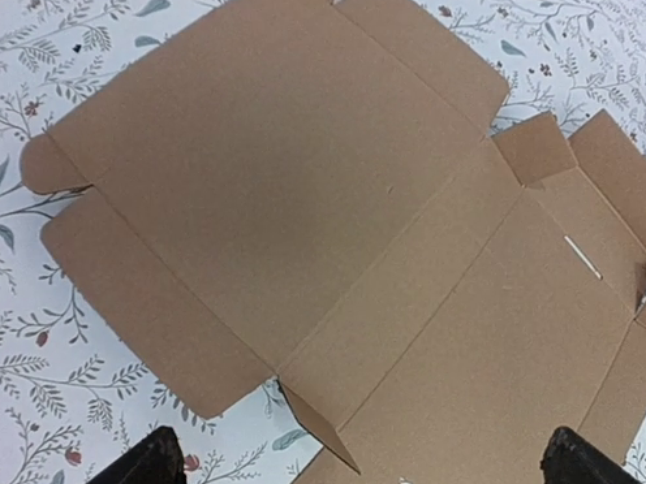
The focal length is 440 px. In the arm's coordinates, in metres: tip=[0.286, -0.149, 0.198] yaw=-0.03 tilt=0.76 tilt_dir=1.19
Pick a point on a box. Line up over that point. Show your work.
Box: at (306, 215)
Where the gripper would land: (270, 387)
Offset right in the image ≈ 0.021 m
Offset up in the image ≈ 0.119 m
Image right, in the arm's axes = (cos(yaw), sin(yaw)) = (cos(-0.03), sin(-0.03)) = (1.000, -0.030)
Image up, in the arm's axes = (-sin(yaw), cos(yaw)) = (0.030, 1.000)
Move = offset right × image right + offset up × image up = 0.021 × (1.000, -0.030) + 0.119 × (0.030, 1.000) = (0.025, 0.118) m
Goal = tip + move = (0.286, -0.149) + (0.025, 0.118) = (0.311, -0.031) m
Length of the move = √(0.025² + 0.118²) = 0.121 m
Already lined up (within 0.02 m)? 0.121 ≥ 0.02, so no
